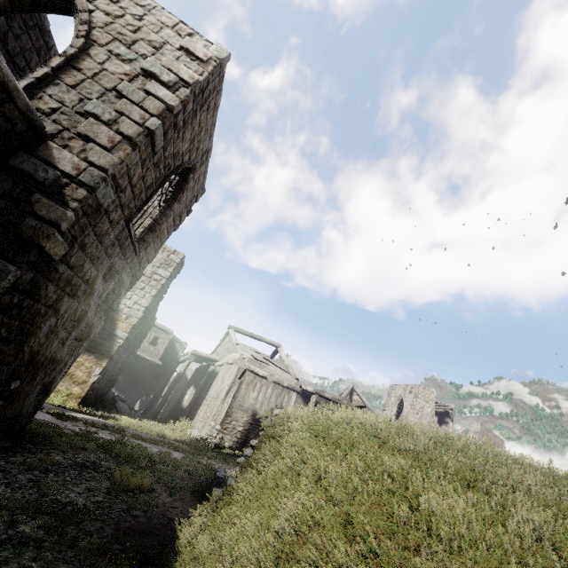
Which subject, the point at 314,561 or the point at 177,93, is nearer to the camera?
the point at 314,561

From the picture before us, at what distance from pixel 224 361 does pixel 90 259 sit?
1607cm

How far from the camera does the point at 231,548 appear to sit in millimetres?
3492

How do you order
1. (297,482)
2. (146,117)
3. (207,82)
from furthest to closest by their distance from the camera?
(207,82)
(146,117)
(297,482)

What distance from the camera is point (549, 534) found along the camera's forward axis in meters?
2.32

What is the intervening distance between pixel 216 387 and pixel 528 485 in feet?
60.8

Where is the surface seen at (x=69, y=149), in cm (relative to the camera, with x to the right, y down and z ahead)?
(-385, -241, 510)

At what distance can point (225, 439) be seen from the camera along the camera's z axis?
17281mm

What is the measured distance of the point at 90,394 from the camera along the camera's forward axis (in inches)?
598

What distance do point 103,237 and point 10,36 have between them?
6864mm

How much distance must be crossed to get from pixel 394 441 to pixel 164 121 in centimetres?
733

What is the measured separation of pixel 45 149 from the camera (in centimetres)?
489

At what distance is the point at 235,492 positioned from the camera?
507 centimetres

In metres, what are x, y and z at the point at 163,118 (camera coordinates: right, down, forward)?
(-2.53, -3.49, 5.98)

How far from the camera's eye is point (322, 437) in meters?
4.82

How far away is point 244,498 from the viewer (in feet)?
15.1

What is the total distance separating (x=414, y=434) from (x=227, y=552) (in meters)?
3.09

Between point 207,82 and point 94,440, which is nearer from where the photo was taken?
point 207,82

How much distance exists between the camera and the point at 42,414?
1066cm

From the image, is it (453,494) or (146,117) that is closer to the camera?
(453,494)

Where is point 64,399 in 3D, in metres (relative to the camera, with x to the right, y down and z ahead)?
(-10.99, 5.79, 14.20)

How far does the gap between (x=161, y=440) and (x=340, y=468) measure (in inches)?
471

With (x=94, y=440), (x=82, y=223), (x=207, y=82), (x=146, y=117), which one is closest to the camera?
(x=82, y=223)
